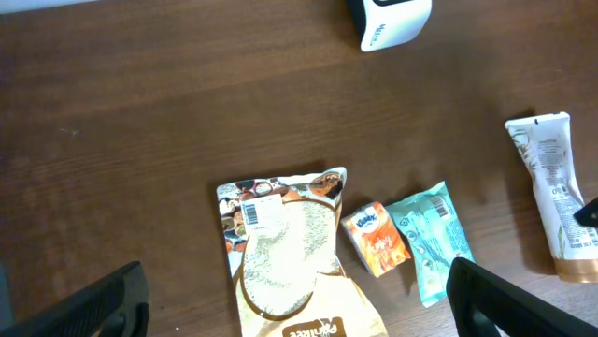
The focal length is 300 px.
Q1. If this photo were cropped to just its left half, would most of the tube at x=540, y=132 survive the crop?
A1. no

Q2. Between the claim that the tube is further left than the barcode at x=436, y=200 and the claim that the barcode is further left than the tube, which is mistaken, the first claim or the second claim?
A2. the first claim

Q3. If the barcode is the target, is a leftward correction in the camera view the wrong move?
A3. yes

